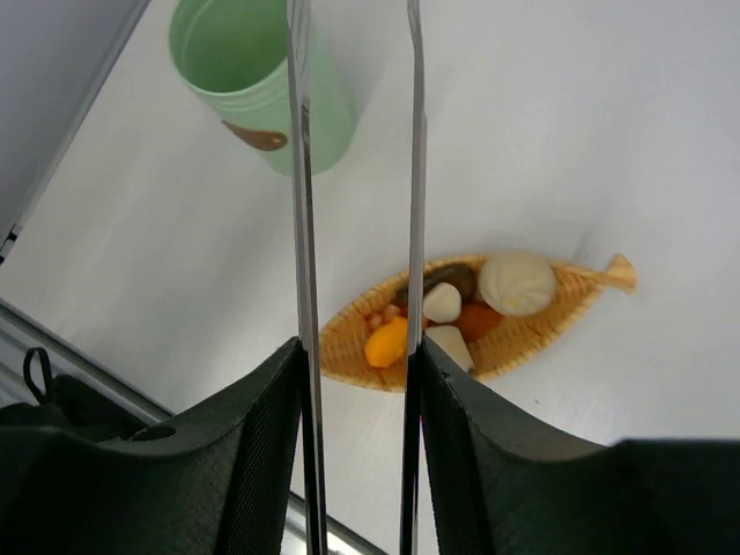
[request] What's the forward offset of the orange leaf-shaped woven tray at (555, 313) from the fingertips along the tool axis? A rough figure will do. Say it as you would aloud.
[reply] Thirteen centimetres.
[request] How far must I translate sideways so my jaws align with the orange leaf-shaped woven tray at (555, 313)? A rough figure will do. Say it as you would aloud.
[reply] Right fifteen centimetres.
